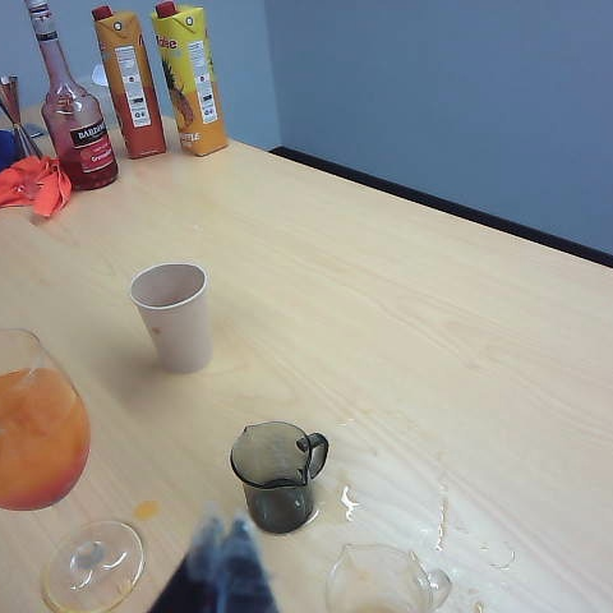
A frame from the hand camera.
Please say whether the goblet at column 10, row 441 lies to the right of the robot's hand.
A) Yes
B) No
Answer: B
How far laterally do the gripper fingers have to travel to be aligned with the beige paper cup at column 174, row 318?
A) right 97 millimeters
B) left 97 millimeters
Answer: B
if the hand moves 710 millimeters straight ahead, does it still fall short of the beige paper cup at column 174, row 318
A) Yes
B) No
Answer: B
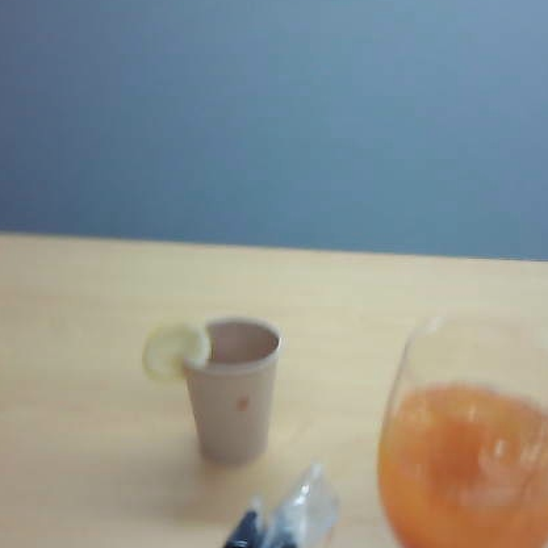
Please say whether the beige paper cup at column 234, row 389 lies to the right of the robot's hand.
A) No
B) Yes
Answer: A
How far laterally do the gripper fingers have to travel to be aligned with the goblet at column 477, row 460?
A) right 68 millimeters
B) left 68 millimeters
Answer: A
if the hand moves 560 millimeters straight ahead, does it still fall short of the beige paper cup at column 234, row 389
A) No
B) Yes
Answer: A
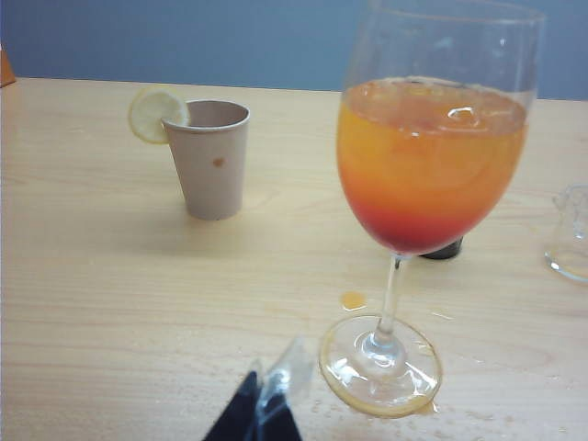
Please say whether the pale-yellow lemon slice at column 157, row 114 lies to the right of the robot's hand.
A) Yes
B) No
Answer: B
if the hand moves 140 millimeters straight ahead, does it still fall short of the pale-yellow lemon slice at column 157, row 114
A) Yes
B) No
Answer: A
